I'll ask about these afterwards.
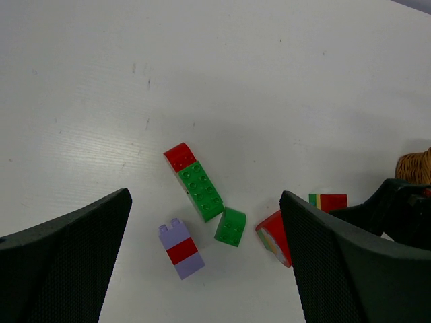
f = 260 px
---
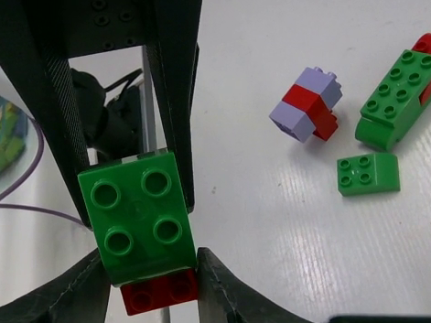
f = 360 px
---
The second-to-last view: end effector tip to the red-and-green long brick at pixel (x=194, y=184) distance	180 mm
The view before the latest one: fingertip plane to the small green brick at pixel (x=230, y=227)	79 mm
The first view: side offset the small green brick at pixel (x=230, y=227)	right 26 mm
